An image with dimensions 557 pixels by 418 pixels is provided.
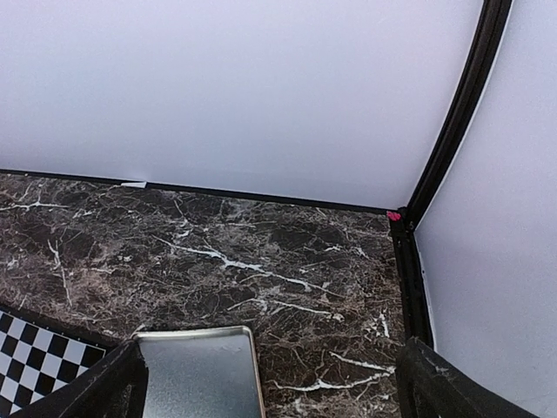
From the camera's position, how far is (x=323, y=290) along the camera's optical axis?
17.14 inches

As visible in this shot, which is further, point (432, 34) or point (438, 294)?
point (438, 294)

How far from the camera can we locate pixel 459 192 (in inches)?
16.70

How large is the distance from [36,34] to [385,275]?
759 mm

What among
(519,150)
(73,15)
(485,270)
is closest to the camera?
(519,150)

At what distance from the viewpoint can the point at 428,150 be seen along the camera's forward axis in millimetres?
476

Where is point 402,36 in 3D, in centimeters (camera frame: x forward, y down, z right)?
(34.7, -24.7, 18.8)

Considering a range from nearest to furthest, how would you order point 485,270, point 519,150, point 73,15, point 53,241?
1. point 519,150
2. point 485,270
3. point 73,15
4. point 53,241

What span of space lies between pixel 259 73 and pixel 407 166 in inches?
12.22

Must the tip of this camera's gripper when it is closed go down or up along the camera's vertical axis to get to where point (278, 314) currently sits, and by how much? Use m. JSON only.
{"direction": "down", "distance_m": 0.097}

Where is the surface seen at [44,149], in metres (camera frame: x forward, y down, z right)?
(0.567, -0.145, -0.543)

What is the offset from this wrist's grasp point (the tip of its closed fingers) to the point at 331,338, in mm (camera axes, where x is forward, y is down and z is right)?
(288, 126, 84)

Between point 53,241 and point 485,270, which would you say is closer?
point 485,270

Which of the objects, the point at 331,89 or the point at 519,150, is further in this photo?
the point at 331,89

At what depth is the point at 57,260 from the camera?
43.7 centimetres

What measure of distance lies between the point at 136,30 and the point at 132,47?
31 mm

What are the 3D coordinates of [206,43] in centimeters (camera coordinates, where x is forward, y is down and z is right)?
(39.3, -24.7, -9.5)

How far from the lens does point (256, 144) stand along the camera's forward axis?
51.7 centimetres

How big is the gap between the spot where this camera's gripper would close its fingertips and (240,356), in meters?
0.302

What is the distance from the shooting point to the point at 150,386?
31.8 cm

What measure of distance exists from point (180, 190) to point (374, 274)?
1.290 ft

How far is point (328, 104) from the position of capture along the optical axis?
1.466 feet

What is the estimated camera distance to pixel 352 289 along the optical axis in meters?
0.436

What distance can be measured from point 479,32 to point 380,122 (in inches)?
8.78

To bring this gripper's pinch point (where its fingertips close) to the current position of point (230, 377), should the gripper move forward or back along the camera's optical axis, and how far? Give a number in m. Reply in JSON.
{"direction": "forward", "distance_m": 0.245}

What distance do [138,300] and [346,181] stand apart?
417mm

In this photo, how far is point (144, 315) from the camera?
39.0 centimetres
